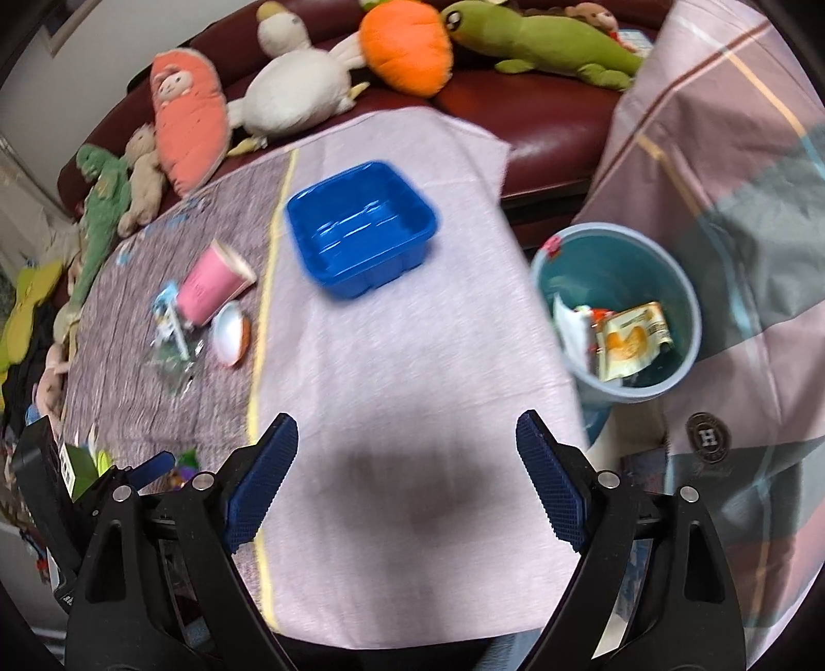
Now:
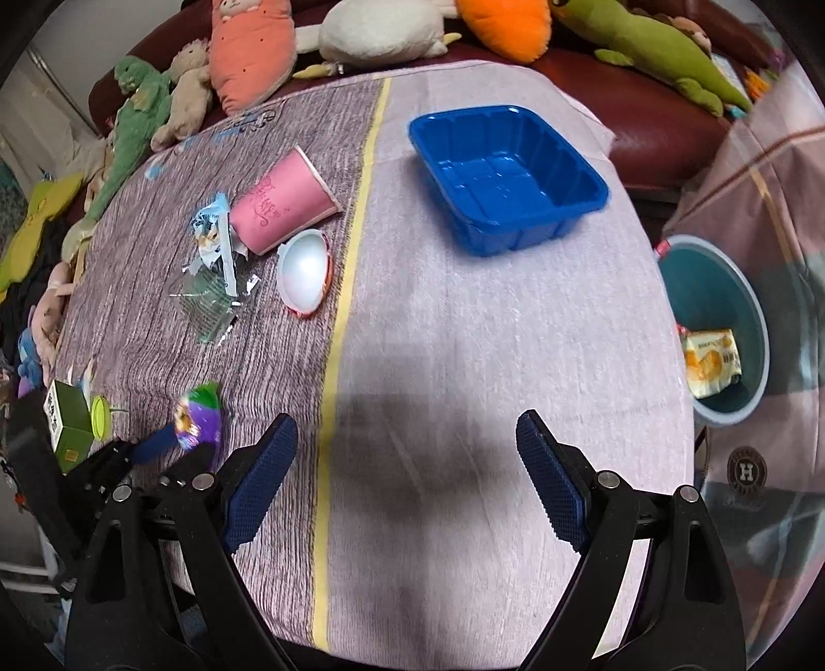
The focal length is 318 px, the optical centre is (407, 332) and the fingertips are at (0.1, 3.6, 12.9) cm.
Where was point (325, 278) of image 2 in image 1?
[242, 337]
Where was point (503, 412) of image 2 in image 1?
[365, 418]
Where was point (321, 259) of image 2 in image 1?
[238, 323]
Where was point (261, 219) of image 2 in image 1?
[196, 299]
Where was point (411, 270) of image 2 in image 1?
[300, 321]
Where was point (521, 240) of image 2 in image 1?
[371, 280]
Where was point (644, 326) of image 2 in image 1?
[498, 326]
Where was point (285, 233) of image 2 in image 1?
[217, 306]
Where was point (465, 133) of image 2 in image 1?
[336, 197]
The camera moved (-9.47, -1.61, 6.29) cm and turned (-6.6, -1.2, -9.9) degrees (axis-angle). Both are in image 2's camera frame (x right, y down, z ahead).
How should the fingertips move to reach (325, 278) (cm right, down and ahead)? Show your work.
In image 1: (242, 337)
Lens distortion: too large to triangulate
Estimated depth ≈ 22.1 cm
Right of the camera ≈ -5.9 cm
Down from the camera ≈ -3.9 cm
Offset = (right, down, depth) − fingertips = (-5.9, -3.9, 22.1) − (0.1, 3.6, 12.9) = (-6.0, -7.5, 9.2) cm
Between the fingers? no
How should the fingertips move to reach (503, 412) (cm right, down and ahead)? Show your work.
In image 1: (365, 418)
Lens distortion: small
Without the rotation = (365, 418) rotated by (6.6, 1.2, 9.9) degrees = (362, 372)
Shift in x = 362 − 503 = -141 px
Pixels from centre = 362 − 407 = -45 px
Depth = (focal length × move right − pixels from centre × move ahead) / shift = (318 × (-9.47) − (-45) × 6.29) / (-141) = (-3011.46 − (-283.05)) / (-141) = -2728.41 / (-141) = 19.4 cm
Right of the camera ≈ 6.2 cm
Down from the camera ≈ 5.1 cm
Offset = (right, down, depth) − fingertips = (6.2, 5.1, 19.4) − (0.1, 3.6, 12.9) = (6.1, 1.5, 6.5) cm
Between the fingers? no
